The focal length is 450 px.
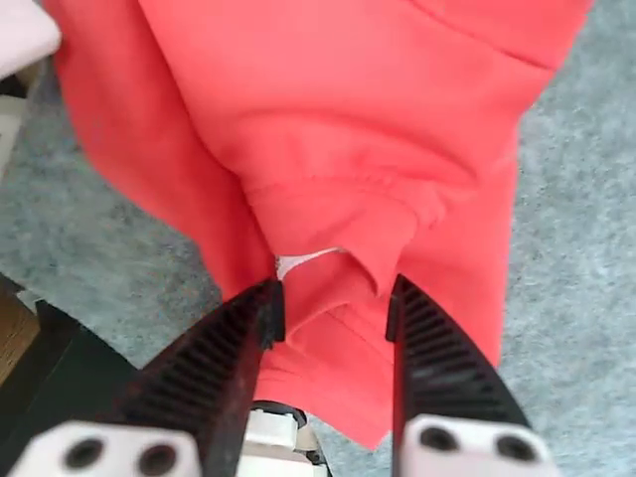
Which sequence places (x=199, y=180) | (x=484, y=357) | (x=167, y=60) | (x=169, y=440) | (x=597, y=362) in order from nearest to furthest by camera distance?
(x=169, y=440)
(x=484, y=357)
(x=167, y=60)
(x=199, y=180)
(x=597, y=362)

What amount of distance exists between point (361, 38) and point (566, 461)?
26.2 cm

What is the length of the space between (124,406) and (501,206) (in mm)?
127

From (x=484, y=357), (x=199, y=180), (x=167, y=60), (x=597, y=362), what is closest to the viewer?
(x=484, y=357)

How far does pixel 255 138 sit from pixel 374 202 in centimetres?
3.8

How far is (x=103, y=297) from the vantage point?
0.177 metres

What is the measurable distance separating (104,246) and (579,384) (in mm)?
218

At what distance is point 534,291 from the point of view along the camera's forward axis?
0.182 m

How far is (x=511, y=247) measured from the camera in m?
0.170

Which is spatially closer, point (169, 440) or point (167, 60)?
point (169, 440)

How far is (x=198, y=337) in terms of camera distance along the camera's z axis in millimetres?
105

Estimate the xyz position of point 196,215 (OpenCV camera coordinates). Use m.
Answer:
(-0.038, -0.005, 0.148)

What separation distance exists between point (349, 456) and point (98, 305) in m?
0.162

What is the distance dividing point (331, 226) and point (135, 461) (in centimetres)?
7.6

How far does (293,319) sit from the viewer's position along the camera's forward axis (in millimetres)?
137

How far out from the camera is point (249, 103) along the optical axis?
0.385ft

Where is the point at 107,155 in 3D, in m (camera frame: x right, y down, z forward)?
(-0.062, -0.023, 0.138)

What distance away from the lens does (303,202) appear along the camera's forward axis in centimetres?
12.8

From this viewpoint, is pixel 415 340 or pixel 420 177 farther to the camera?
pixel 420 177

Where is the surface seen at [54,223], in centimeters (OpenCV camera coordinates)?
(-8.9, -0.3, 15.7)

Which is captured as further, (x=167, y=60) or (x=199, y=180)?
(x=199, y=180)

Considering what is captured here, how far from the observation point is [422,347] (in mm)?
101

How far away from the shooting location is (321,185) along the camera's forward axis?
128 mm
